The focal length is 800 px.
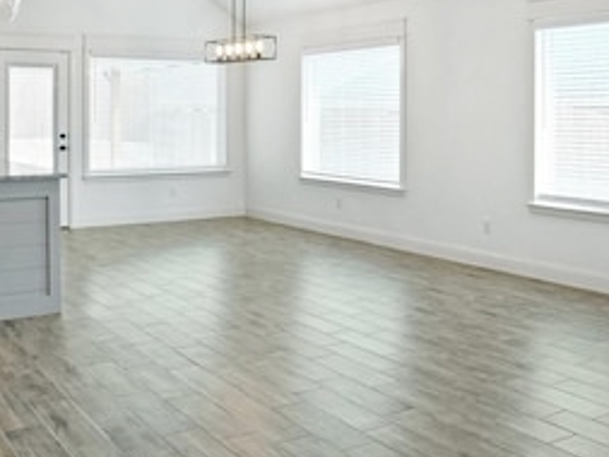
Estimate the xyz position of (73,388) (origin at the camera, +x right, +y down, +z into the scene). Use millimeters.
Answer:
(-1126, 763, 4020)

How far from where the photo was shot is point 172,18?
960 cm

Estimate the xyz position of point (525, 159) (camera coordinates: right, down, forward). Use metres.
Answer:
(1.84, -0.59, 6.66)

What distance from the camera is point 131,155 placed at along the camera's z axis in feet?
31.6

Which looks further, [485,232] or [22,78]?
[22,78]

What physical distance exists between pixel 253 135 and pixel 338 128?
170cm

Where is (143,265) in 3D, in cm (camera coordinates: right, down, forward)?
(-142, 31, 712)

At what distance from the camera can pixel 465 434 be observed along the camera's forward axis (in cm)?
347

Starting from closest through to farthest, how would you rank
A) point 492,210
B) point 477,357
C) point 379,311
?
1. point 477,357
2. point 379,311
3. point 492,210

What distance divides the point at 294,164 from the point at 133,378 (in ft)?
18.5

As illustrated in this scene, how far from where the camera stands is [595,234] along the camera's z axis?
6.18 meters

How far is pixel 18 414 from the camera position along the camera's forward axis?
12.1 feet

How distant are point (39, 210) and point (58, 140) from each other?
3987mm

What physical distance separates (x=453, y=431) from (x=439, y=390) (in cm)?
51

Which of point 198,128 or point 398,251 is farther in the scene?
point 198,128

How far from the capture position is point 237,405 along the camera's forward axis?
12.5 feet

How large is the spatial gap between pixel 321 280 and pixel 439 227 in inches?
62.9

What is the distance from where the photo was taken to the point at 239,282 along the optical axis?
6455 mm

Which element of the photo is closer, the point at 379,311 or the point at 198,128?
the point at 379,311

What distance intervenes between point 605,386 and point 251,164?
6.82 meters

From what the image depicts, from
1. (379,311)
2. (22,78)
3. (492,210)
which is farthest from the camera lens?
(22,78)

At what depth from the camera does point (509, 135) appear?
22.3ft

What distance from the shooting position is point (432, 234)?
25.3 ft
